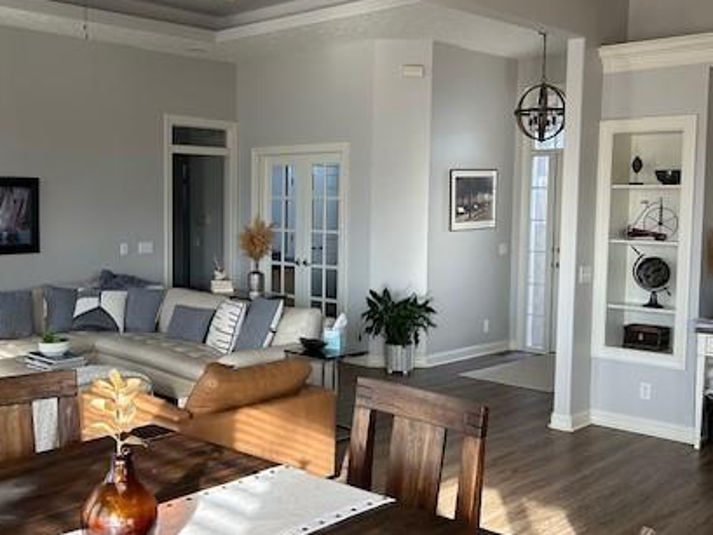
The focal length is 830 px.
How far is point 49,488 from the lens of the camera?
2026 mm

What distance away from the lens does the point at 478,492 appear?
2.15 m

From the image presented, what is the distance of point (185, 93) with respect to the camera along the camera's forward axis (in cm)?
862

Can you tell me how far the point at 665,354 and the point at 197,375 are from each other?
126 inches

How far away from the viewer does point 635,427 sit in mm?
6005

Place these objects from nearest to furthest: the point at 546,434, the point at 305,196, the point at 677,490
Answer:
1. the point at 677,490
2. the point at 546,434
3. the point at 305,196

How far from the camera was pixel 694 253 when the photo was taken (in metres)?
5.75

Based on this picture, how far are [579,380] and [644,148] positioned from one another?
1.72 m

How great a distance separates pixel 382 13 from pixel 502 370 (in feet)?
11.3

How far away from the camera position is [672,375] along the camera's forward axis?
230 inches

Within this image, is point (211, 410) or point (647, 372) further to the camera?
point (647, 372)

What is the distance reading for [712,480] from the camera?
16.4 ft

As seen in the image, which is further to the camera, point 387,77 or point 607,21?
point 387,77

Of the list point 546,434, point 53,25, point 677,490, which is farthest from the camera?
point 53,25

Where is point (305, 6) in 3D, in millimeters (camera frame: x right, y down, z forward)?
(-443, -2281, 7235)

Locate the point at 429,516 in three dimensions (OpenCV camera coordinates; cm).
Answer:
(17, 58, 198)

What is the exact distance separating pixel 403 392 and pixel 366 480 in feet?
0.90

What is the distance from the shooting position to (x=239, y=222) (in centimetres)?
915

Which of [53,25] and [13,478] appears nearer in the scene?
[13,478]

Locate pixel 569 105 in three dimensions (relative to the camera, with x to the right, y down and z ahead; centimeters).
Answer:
(147, -113, 591)

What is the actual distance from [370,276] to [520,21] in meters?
3.42

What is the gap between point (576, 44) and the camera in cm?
580

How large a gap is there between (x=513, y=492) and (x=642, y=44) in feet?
10.3
